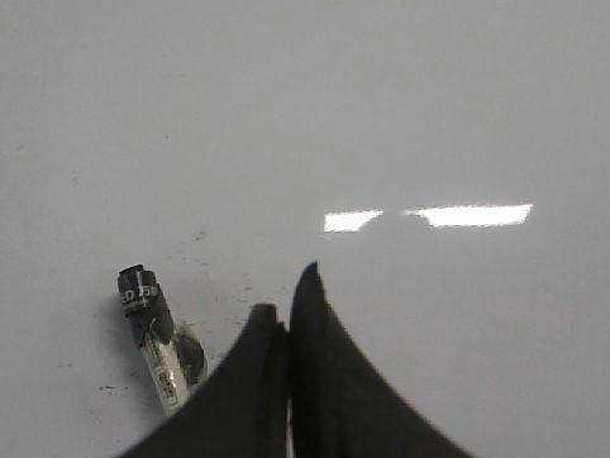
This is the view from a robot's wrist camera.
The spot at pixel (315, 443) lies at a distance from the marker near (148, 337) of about 248mm.
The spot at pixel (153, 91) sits 361mm from the camera.
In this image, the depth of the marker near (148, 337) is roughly 320mm.
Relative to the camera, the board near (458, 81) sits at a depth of 368mm.
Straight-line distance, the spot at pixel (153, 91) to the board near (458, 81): 180mm.
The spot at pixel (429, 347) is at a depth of 352mm.
